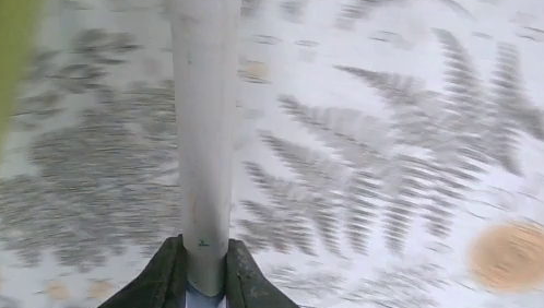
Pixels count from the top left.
The depth of the point at <20, 272> exceeds that of the point at <186, 37> by 179 millimetres.
From the point at <532, 218> to the point at <20, 272> it is 283 millimetres.
Along the camera's viewing axis, the point at <532, 218> is 241 millimetres out.
In this image, the depth of the point at <268, 32> is roughly 218 millimetres.
The distance from the camera to the point at <101, 62> comes out to 225 millimetres.
The z-distance from the camera to the point at <513, 23> is 214 millimetres.
The 3D distance between the point at <186, 37> and the point at <101, 62> comes to 156 millimetres.
